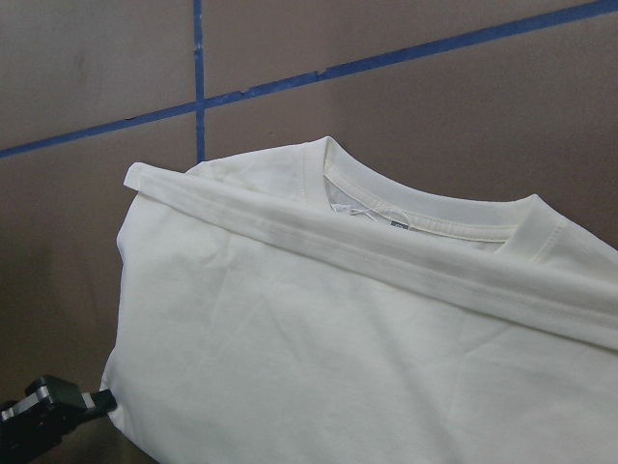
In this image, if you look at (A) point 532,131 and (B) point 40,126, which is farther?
(B) point 40,126

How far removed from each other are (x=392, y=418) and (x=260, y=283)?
0.152 meters

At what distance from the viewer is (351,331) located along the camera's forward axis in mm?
355

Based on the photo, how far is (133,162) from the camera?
468mm

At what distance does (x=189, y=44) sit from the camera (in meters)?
0.451

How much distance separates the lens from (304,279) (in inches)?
14.75

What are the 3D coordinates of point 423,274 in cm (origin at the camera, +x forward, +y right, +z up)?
(33.2, 8.4, -3.2)

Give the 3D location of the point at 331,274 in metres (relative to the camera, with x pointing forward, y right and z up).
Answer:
(0.365, 0.017, -0.035)

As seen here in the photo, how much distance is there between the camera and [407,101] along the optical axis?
1.147ft

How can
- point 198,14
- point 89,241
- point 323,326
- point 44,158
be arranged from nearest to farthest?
point 323,326 < point 198,14 < point 89,241 < point 44,158

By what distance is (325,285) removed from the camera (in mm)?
366

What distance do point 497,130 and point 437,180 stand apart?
5.4cm

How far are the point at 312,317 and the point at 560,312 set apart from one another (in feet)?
0.593

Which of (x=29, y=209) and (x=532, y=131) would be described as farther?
(x=29, y=209)

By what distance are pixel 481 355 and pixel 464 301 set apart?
3.9cm

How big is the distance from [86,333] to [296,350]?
0.259 metres

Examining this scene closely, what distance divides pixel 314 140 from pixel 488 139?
13.9cm

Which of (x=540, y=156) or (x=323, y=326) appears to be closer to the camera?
(x=540, y=156)

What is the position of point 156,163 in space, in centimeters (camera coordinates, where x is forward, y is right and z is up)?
(45.9, -15.8, 6.9)

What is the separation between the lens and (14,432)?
352 mm

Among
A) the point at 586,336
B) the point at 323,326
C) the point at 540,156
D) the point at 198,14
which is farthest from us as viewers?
the point at 198,14

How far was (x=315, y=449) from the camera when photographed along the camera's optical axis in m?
0.358

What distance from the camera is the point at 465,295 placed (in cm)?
31.9
